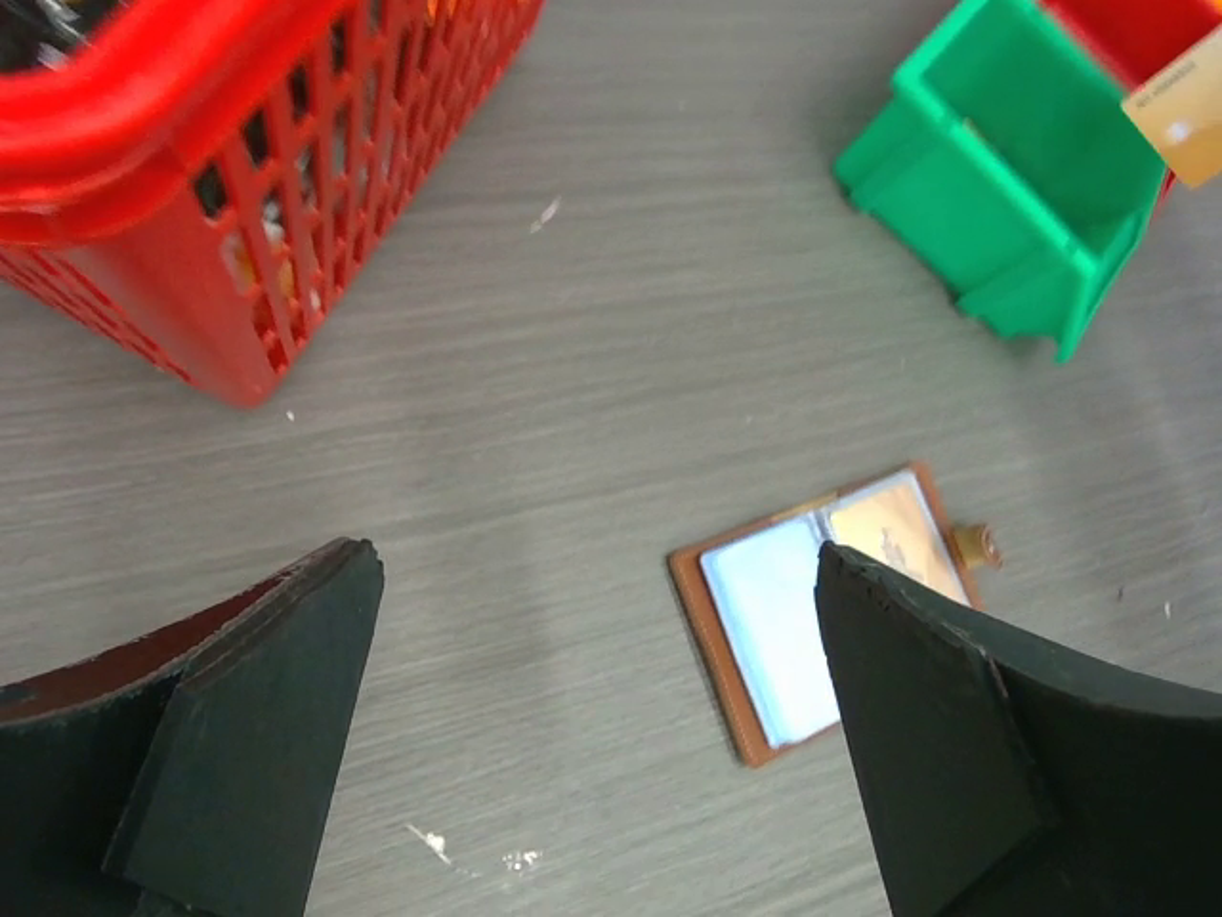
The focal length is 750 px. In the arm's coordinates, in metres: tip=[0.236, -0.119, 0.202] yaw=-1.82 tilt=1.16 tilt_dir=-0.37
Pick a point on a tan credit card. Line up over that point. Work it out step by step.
Tan credit card: at (1173, 109)
Going straight down, the gripper lands at: (484, 615)
Gap right in the image ~ 0.296 m
Gap up in the image ~ 0.229 m
Image right, in the arm's axes = (cos(yaw), sin(yaw)) = (cos(-1.82), sin(-1.82)) = (-0.247, -0.969)
Image up, in the arm's axes = (-sin(yaw), cos(yaw)) = (0.969, -0.247)
Move = gap right * image right + gap up * image up = 0.296 * (-0.247, -0.969) + 0.229 * (0.969, -0.247) = (0.149, -0.343) m
Goal = tip + move = (0.236, -0.119) + (0.149, -0.343) = (0.385, -0.462) m
Length of the move = sqrt(0.149**2 + (-0.343)**2) = 0.374 m
Already lined up (within 0.02 m)? 0.374 >= 0.02, so no
